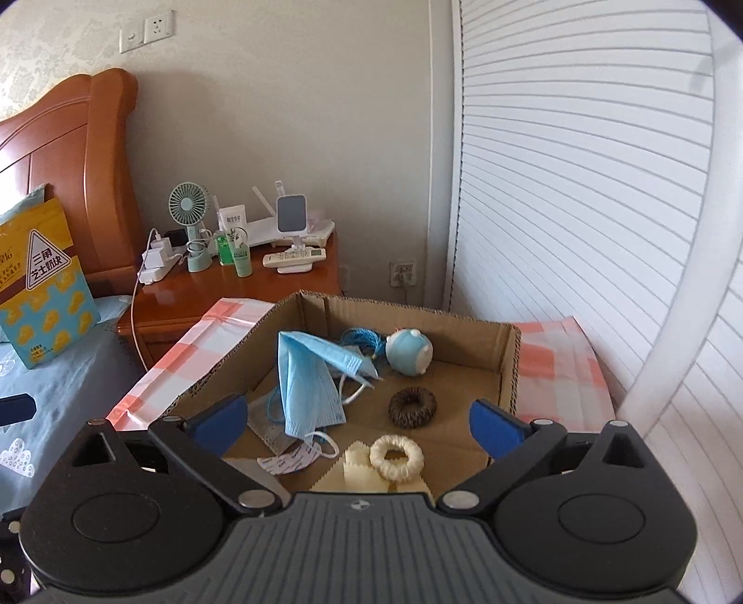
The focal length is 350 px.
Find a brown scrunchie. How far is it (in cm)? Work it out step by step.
Position in the image: (413, 405)
Edges: (388, 407), (436, 407)
Span in pixels = 436 - 388 = 48 px
Actual span: about 4.4 cm
Depth = focal length * actual span / span in pixels = 350 * 4.4 / 48 = 32.1 cm
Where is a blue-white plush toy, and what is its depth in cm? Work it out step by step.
Position in the image: (408, 351)
Edges: (385, 352), (432, 352)
Span in pixels = 432 - 385 = 47 px
Actual span: about 4.7 cm
Depth = focal length * actual span / span in pixels = 350 * 4.7 / 47 = 35.0 cm
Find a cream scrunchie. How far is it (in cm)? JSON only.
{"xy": [395, 472], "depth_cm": 23.6}
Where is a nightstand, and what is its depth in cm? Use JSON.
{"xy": [168, 307], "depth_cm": 63.4}
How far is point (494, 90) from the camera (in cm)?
54.7
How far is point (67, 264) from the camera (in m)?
0.53
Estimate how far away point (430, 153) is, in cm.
85.4
